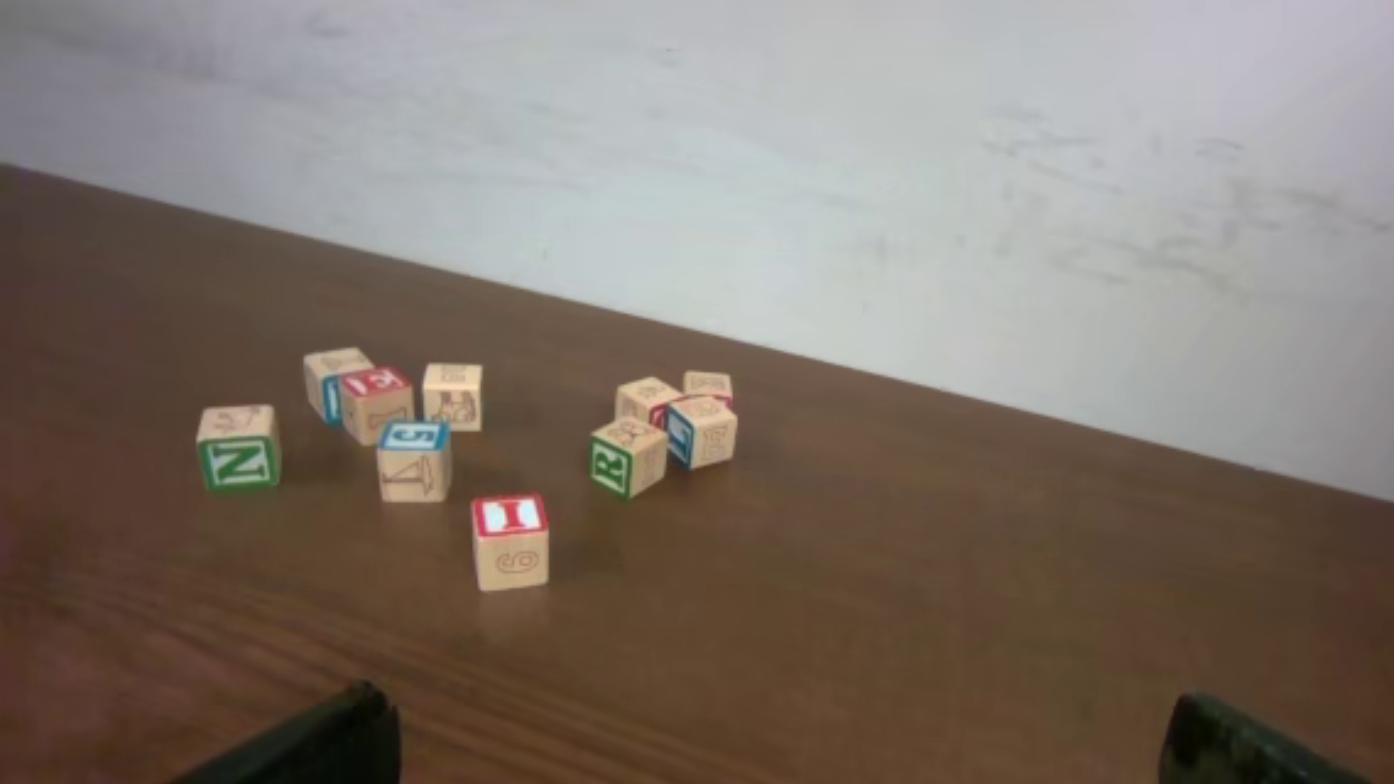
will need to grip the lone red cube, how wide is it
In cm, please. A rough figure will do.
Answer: Around 3 centimetres across.
